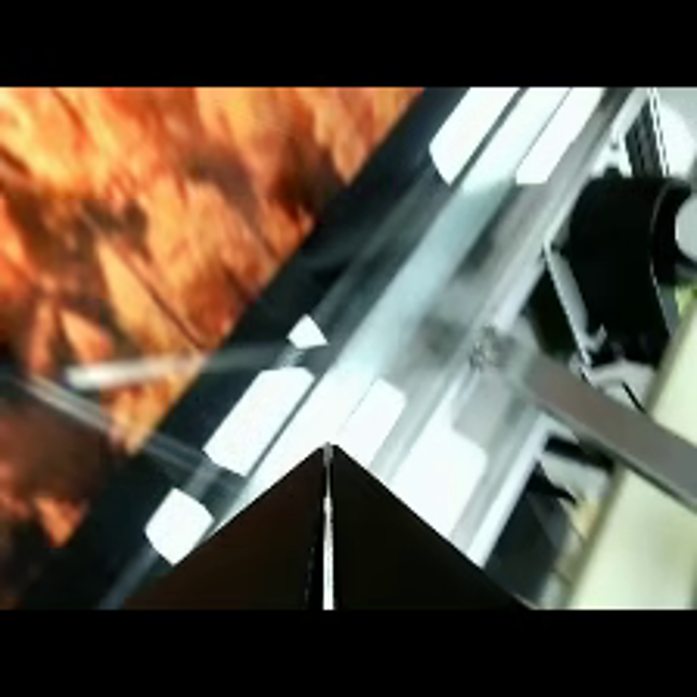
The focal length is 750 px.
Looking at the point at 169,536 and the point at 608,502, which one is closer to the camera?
the point at 169,536

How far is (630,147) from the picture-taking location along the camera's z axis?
0.74 m

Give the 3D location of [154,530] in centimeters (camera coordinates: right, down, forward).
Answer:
(-9.9, 9.8, 43.2)

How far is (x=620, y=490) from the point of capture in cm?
78.2

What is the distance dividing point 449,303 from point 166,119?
27.3 centimetres

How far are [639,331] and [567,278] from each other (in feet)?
0.28

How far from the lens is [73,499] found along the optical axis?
0.39m

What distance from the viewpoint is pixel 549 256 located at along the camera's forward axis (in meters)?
0.64

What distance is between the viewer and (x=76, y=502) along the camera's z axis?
39.5cm

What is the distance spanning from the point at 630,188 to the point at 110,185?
1.464ft

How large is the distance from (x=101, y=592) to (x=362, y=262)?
26.5cm

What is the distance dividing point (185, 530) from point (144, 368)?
105mm

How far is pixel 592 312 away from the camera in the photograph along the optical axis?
695 mm

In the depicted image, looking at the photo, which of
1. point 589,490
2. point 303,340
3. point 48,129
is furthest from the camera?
point 589,490

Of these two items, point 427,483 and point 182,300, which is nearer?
point 182,300

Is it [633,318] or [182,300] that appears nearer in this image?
[182,300]

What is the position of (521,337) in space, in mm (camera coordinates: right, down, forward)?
(169, -20, 644)

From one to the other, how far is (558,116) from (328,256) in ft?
0.94

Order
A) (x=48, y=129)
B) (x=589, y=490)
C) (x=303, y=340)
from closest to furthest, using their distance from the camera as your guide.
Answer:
(x=48, y=129) < (x=303, y=340) < (x=589, y=490)

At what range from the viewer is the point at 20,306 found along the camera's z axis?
353 millimetres

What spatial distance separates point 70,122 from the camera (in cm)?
34.9

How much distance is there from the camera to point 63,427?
0.38 metres

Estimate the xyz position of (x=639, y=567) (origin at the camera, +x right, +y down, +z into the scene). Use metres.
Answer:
(0.348, 0.230, 0.827)
